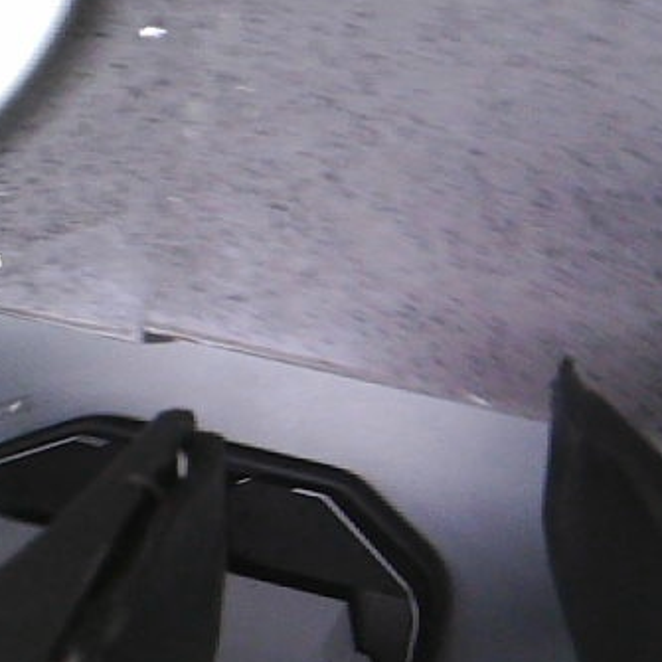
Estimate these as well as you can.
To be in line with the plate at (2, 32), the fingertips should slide 10.6 cm to the left.
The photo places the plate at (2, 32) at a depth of 27.9 cm.
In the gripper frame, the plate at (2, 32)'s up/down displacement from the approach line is 2.0 cm up.
